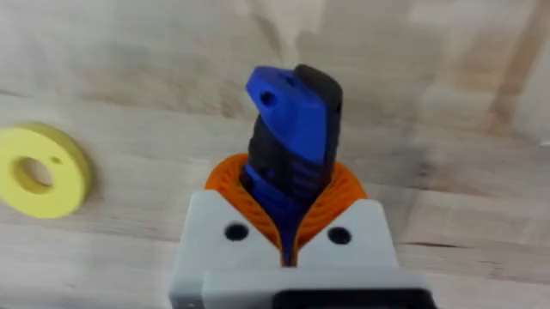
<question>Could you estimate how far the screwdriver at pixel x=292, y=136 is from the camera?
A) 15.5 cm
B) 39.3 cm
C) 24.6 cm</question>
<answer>A) 15.5 cm</answer>
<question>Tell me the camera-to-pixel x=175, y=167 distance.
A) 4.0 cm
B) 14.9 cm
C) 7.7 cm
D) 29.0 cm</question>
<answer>D) 29.0 cm</answer>
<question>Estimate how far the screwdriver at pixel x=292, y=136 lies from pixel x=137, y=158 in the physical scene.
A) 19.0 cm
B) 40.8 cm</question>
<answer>A) 19.0 cm</answer>
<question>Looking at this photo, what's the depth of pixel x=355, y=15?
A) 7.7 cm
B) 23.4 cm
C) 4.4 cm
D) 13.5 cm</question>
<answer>B) 23.4 cm</answer>
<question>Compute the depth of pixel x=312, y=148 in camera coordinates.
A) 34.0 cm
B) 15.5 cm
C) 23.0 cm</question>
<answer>B) 15.5 cm</answer>
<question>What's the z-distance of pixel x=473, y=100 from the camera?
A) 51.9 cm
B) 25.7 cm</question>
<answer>B) 25.7 cm</answer>
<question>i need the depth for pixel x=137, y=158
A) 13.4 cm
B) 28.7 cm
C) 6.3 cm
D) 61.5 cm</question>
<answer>B) 28.7 cm</answer>
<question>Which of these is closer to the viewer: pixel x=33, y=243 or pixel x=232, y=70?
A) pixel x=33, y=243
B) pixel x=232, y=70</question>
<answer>B) pixel x=232, y=70</answer>
